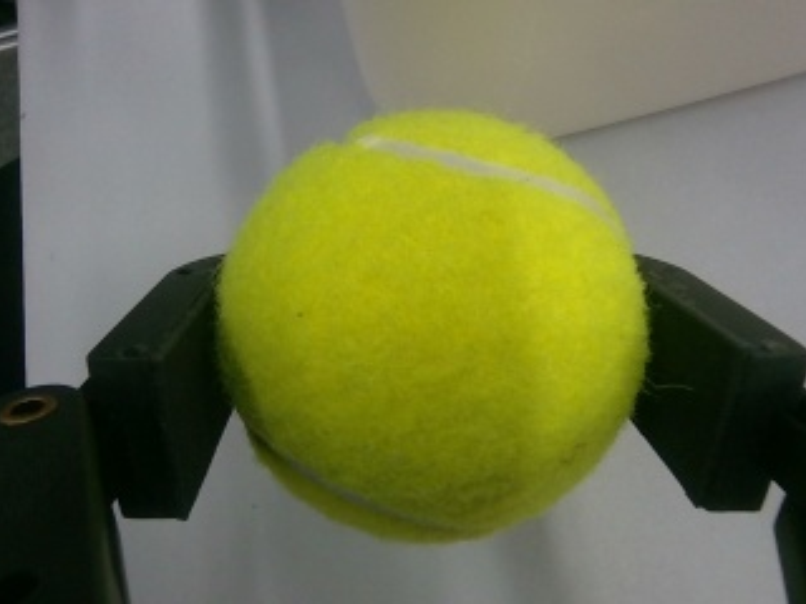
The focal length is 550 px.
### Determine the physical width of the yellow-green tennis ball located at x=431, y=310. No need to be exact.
I'd put it at 6 cm.

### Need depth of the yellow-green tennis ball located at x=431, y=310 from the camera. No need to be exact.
Its depth is about 7 cm.

